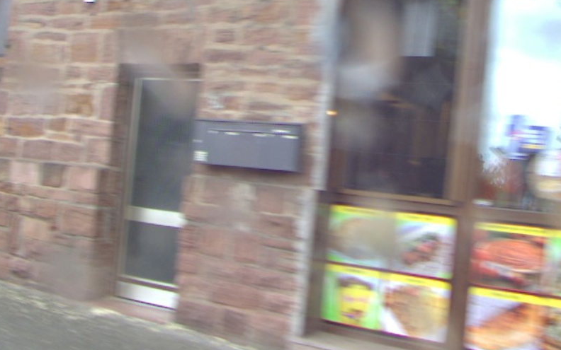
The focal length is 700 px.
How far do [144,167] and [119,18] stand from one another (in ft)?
5.29

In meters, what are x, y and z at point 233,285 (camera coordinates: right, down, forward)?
(-0.36, 0.82, 5.40)

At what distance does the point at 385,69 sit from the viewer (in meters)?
5.20

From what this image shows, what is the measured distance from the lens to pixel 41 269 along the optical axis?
650cm

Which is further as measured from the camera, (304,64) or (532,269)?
(304,64)

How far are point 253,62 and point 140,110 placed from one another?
1.44m

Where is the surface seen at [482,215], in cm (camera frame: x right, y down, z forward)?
(140, 27, 478)

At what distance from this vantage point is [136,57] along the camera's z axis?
618 cm

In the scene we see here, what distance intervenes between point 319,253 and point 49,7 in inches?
141

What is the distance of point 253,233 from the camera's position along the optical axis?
17.6 feet

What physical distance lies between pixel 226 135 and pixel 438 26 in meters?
1.78

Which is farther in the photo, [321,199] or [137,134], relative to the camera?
[137,134]

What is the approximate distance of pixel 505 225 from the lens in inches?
185

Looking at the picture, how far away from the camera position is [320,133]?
5210mm

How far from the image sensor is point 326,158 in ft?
17.1

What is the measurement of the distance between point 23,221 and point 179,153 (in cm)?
193

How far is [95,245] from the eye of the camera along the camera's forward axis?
6.24 meters

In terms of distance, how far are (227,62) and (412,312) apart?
2.38 meters

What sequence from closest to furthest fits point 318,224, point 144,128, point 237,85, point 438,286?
point 438,286
point 318,224
point 237,85
point 144,128

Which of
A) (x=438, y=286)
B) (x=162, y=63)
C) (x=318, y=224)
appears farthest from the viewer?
(x=162, y=63)

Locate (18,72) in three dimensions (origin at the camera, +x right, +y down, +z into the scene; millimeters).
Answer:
(-2554, -961, 6932)

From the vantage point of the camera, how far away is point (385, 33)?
5261mm

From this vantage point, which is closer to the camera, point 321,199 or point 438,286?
point 438,286
